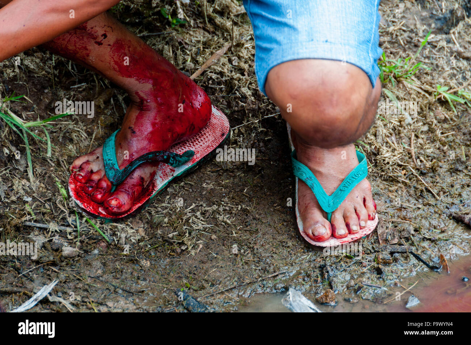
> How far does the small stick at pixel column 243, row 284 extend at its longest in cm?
11.4
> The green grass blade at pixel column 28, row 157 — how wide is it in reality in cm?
0.6
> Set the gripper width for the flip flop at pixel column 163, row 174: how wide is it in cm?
10.3
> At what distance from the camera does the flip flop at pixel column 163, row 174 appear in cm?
71.5
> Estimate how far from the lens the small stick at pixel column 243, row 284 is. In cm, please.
62.8
